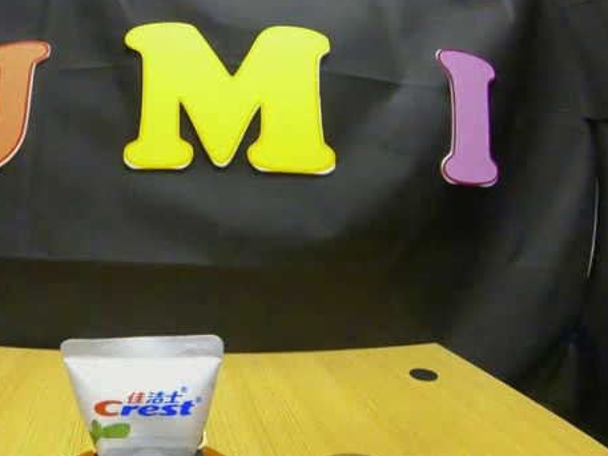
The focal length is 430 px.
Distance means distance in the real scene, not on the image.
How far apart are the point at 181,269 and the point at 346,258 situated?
0.934 ft

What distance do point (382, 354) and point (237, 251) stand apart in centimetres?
32.6

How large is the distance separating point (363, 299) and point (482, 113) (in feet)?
1.648

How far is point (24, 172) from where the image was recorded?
57.7cm

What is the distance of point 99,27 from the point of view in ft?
2.006

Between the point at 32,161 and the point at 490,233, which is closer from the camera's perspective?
the point at 32,161

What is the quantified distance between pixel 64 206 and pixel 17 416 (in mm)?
391

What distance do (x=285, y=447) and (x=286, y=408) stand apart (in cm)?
9.0

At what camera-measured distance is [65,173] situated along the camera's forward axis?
60.1 cm

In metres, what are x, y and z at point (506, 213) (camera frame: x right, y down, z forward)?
(0.437, -0.050, 0.832)

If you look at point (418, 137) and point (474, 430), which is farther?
point (418, 137)

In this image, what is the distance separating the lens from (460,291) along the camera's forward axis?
0.825m

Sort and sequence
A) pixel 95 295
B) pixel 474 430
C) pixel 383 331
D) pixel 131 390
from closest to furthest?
1. pixel 131 390
2. pixel 474 430
3. pixel 95 295
4. pixel 383 331

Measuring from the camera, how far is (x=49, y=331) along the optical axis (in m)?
0.579

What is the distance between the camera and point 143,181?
0.642 meters

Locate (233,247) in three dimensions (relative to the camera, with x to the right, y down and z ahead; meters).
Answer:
(-0.114, 0.037, 0.681)

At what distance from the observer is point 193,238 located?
2.171 ft

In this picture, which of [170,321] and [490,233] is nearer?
[170,321]

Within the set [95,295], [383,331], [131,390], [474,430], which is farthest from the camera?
[383,331]

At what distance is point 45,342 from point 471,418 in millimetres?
673

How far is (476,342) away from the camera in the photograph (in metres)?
0.840

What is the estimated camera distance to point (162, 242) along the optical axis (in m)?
0.647

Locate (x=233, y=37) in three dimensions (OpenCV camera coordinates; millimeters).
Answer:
(-93, -385, 686)
